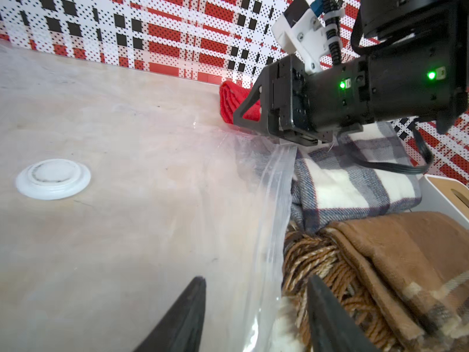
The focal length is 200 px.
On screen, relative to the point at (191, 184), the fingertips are lower.
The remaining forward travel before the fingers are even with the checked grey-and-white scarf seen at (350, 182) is 7.9 inches.
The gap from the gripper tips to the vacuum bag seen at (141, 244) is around 5.9 inches.
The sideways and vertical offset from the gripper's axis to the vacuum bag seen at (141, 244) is 4.4 inches left and 2.3 inches down.
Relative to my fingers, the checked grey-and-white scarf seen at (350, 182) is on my right.
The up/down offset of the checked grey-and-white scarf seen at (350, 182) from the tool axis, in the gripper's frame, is 2.3 inches down.
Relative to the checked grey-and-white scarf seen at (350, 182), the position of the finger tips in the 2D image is lower.
